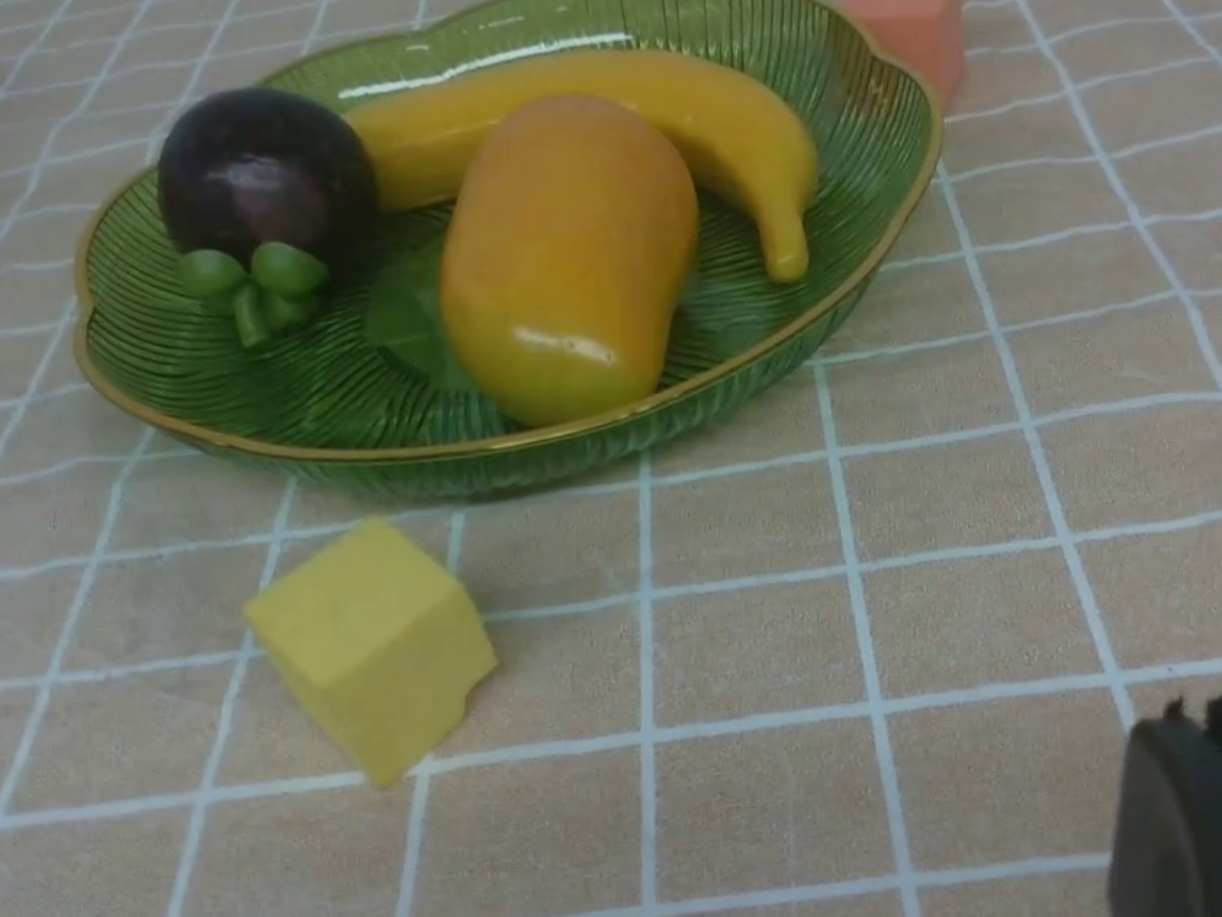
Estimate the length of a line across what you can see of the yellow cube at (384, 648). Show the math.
Real size ≈ 4.7 cm
Endpoints: (305, 561), (456, 728)
Size in pixels = √((456 - 305)² + (728 - 561)²) = 225 px
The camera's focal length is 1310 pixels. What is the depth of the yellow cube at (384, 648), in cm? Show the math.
Distance from the camera = focal length · real size / size in pixels = 1310 · 4.7 / 225 = 27.4 cm
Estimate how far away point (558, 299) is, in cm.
31.4
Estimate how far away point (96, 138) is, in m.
0.54
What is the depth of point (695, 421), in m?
0.32
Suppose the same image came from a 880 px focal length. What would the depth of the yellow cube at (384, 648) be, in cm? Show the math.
Distance from the camera = focal length · real size / size in pixels = 880 · 4.7 / 225 = 18.4 cm
